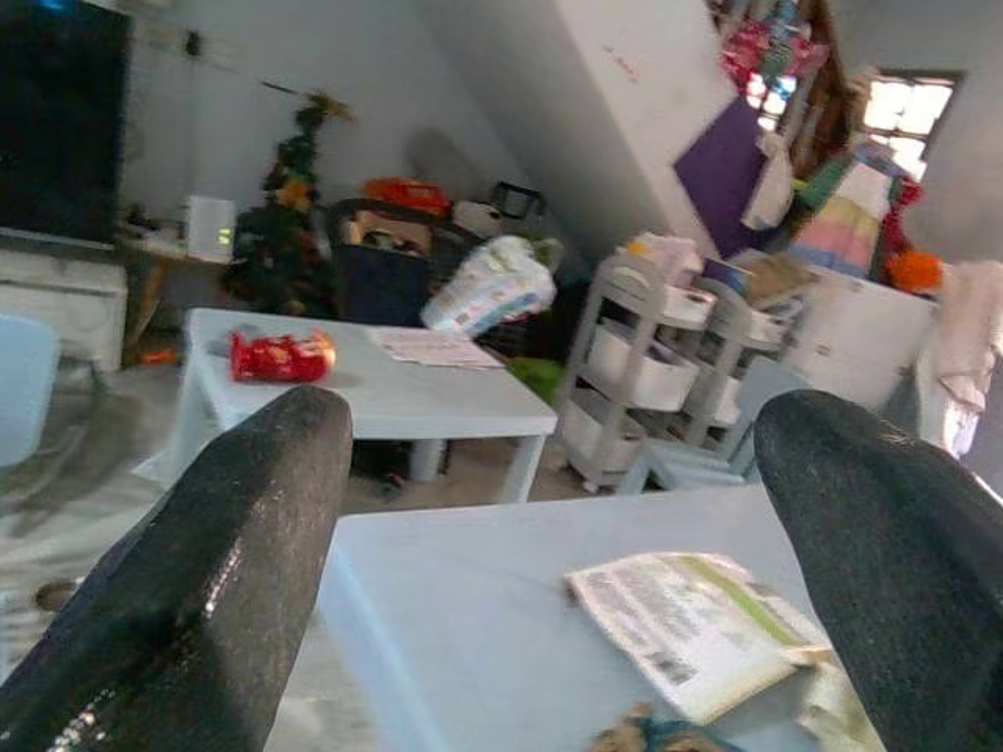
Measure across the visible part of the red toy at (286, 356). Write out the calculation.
Real size ~ 16.9 cm
Edge pixels: (231, 356), (334, 356)
Apparent size = 334 - 231 = 103 px
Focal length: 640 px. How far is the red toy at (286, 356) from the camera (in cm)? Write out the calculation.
Distance = focal length * real size / apparent size = 640 * 16.9 / 103 = 105.0 cm
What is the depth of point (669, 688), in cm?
29.9
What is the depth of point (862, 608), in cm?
7.5
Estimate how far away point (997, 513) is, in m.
0.06
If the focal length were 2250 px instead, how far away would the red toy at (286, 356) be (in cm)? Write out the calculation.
Distance = focal length * real size / apparent size = 2250 * 16.9 / 103 = 369.2 cm
